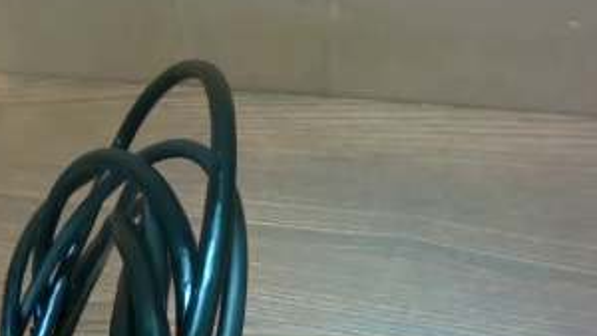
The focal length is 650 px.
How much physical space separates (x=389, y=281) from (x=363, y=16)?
23.5cm

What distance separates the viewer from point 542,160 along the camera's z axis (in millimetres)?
646

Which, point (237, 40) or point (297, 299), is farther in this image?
point (237, 40)

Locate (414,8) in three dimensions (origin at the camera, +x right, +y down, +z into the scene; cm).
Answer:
(9.5, -13.6, 59.5)

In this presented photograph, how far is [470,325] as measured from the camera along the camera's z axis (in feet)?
1.830

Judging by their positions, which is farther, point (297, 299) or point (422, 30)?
point (422, 30)

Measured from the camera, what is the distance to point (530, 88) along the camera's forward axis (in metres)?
0.655

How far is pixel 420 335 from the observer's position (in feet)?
1.813

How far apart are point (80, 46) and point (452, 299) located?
1.483 ft

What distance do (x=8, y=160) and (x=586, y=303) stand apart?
56.4cm

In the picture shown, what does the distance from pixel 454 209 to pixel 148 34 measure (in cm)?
34.2

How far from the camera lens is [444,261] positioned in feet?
1.934

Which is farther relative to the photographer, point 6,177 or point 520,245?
point 6,177

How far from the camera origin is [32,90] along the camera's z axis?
2.371ft

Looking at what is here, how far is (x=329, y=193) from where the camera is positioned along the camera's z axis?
0.632 m

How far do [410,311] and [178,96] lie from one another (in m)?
0.331

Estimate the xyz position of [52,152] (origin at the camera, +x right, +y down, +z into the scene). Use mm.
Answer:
(-267, -18, 670)

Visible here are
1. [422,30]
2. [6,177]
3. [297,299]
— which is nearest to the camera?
[297,299]

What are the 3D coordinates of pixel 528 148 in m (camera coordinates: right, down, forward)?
(0.206, -0.017, 0.654)

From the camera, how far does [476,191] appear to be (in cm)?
62.9

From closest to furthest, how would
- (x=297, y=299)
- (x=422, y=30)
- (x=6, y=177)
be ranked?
1. (x=297, y=299)
2. (x=422, y=30)
3. (x=6, y=177)

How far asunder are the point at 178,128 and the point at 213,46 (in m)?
0.093

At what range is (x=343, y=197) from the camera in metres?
0.629
